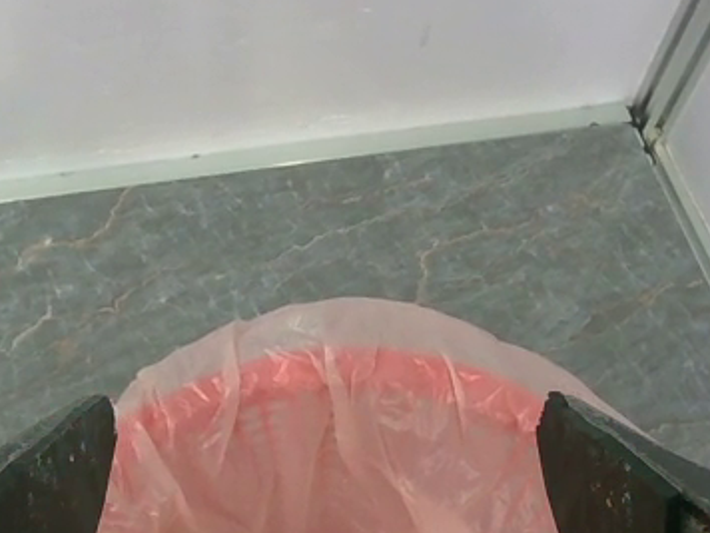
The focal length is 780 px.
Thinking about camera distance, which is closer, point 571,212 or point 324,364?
point 324,364

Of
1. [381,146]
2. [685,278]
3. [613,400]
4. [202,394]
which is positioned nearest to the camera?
[202,394]

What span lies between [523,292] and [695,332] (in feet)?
0.41

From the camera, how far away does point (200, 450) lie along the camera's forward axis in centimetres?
29.0

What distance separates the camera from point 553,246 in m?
0.60

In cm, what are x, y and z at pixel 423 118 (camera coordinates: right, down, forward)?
(5.7, -12.2, 66.3)

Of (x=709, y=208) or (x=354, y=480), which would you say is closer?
(x=354, y=480)

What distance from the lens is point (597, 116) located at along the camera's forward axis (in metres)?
0.68

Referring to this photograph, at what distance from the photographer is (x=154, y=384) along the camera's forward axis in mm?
283

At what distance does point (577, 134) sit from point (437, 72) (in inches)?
5.19

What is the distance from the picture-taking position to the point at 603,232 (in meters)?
0.61

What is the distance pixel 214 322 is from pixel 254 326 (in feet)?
0.83

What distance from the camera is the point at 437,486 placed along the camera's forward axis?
0.959ft

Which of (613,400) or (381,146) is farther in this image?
(381,146)

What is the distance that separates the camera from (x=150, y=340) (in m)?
0.54

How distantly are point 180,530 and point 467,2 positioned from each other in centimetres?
43.5

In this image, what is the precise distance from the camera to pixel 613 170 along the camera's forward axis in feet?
2.10

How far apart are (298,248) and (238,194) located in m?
0.07

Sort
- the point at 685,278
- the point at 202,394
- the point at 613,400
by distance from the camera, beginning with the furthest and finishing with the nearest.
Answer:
the point at 685,278, the point at 613,400, the point at 202,394

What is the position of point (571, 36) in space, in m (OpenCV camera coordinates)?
(0.169, -0.179, 0.626)

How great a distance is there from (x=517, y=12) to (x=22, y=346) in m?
0.43

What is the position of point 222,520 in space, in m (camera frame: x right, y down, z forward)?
(-0.056, 0.106, 0.318)

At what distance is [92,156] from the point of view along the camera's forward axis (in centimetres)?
62.3
